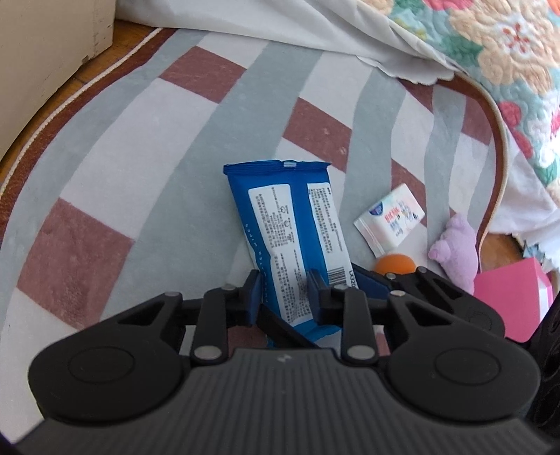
camera depth of point <434, 216> = 30.2cm
measured distance point <399, 386> to point <483, 295> = 32.9cm
estimated depth of point <466, 102> = 30.2cm
